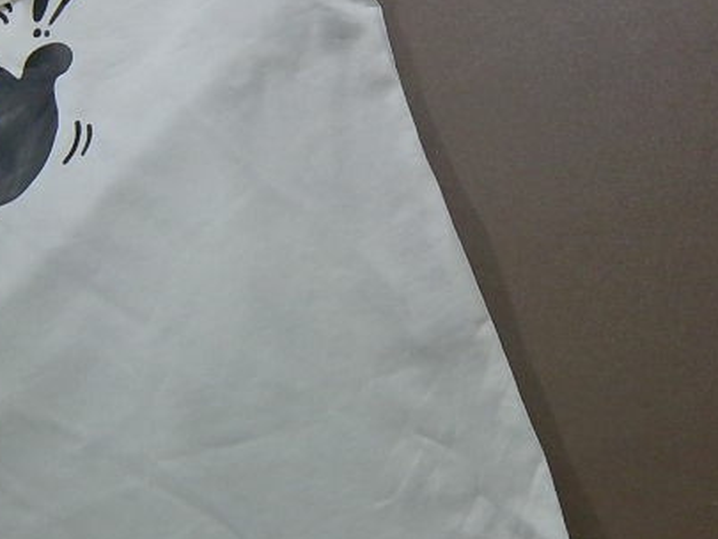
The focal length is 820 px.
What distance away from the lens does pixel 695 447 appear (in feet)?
0.95

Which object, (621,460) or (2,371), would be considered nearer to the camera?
(621,460)

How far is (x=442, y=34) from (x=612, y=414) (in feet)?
0.55

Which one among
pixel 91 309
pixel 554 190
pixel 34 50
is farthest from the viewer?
pixel 34 50

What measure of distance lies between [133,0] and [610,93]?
229 mm

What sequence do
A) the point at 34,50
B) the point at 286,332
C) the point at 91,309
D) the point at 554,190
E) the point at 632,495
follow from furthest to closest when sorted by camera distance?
1. the point at 34,50
2. the point at 91,309
3. the point at 286,332
4. the point at 554,190
5. the point at 632,495

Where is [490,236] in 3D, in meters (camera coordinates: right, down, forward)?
(0.052, -0.013, 0.323)

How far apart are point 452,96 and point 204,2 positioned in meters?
0.13

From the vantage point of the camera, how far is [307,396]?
0.34 meters

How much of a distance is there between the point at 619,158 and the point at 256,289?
158 mm

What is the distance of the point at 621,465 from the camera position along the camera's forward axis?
296 millimetres

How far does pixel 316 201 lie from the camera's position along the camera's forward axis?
1.135 ft

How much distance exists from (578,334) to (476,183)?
7.2cm

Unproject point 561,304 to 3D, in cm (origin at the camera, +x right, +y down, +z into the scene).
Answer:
(7.7, 1.3, 31.0)

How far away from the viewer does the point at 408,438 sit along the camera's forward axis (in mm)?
321

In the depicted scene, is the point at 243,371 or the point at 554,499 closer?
the point at 554,499

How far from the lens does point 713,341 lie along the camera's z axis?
29.1cm

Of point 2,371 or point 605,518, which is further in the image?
point 2,371

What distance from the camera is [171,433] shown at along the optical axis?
1.160 feet

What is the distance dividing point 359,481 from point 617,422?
0.10 metres

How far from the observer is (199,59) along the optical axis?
0.37 m

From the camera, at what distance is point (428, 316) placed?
1.056 ft

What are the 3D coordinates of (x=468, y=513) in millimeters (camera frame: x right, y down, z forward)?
(41, 90, 309)
